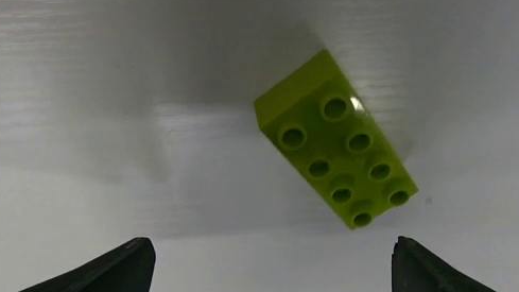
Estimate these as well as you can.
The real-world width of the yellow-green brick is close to 30mm.
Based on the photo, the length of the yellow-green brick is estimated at 63mm.
